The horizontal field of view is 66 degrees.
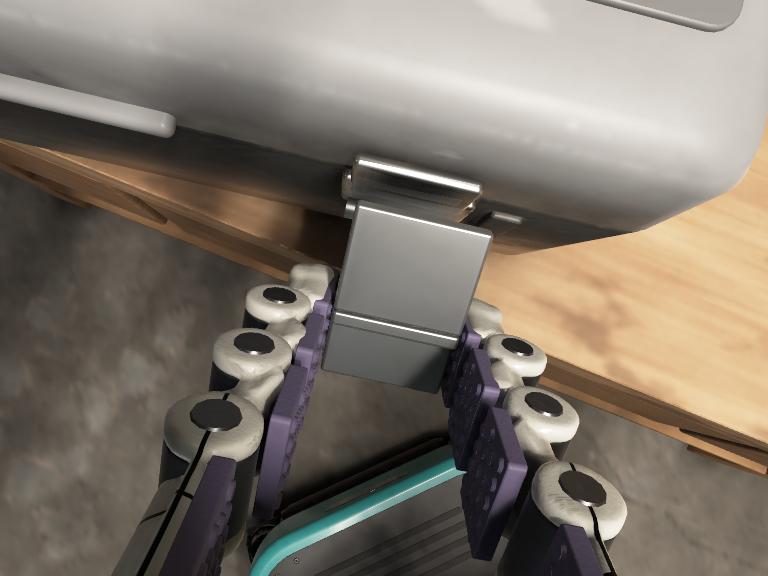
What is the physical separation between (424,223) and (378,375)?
45 mm

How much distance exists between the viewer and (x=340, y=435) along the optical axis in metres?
1.111

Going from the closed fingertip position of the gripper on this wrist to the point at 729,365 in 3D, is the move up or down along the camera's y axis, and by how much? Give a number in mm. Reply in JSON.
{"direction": "down", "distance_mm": 28}

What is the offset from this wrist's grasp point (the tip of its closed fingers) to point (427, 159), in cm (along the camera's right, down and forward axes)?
(1.2, -5.4, 2.3)

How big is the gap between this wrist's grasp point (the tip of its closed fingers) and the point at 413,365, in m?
0.008

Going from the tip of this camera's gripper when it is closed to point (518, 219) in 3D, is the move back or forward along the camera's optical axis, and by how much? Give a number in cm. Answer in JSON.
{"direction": "forward", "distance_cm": 6.4}

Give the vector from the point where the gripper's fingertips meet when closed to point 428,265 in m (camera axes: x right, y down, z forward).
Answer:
(0.009, -0.021, -0.013)

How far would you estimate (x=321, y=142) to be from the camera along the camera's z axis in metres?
0.177

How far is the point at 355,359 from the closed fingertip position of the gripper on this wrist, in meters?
0.009

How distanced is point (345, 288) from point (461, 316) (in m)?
0.029

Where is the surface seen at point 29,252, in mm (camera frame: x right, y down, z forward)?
(-659, -66, 1090)

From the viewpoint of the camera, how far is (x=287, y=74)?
14.3 cm

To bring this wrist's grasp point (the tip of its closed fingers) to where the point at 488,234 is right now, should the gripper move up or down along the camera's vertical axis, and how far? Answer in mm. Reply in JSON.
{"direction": "up", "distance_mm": 28}

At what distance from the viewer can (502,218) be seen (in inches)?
8.39

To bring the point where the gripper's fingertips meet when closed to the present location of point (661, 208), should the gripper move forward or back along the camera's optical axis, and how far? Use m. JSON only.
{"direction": "forward", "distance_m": 0.023}

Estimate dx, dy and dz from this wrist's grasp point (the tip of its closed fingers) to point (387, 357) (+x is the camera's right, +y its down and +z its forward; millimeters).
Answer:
(0, 2, 2)

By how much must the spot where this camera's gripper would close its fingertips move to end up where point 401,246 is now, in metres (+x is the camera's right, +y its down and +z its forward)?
(0.003, -0.025, -0.015)

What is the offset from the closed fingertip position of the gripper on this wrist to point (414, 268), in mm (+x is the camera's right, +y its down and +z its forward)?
(6, -20, -13)

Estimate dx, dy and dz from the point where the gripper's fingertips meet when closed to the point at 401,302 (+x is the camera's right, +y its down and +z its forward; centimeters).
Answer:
(0.3, -1.2, -0.9)

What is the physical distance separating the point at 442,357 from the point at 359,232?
0.134 feet
